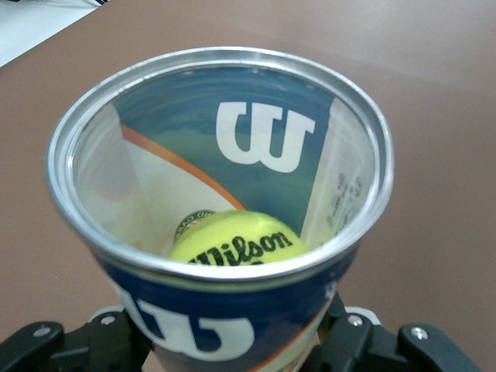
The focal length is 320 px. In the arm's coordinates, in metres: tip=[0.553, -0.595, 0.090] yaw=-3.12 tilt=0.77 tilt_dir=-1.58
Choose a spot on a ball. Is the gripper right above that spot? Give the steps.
Ball: pixel (237, 243)
Spot straight below the gripper: (240, 297)
Offset right in the picture ≈ 0.000 m
Offset up in the picture ≈ 0.010 m
Picture right, in the arm's axes = (cos(yaw), sin(yaw)) = (cos(-3.12), sin(-3.12)) = (-1.000, -0.022)
Picture up, in the arm's axes = (-sin(yaw), cos(yaw)) = (0.022, -1.000)
Move = offset right × picture right + offset up × picture up = 0.000 × (-1.000, -0.022) + 0.010 × (0.022, -1.000) = (0.000, -0.010) m
Target = tip + move = (0.553, -0.595) + (0.000, -0.010) = (0.553, -0.605) m
Distance to move = √(0.000² + (-0.010)²) = 0.010 m
Lined up (within 0.02 m)? 0.010 < 0.02, so yes
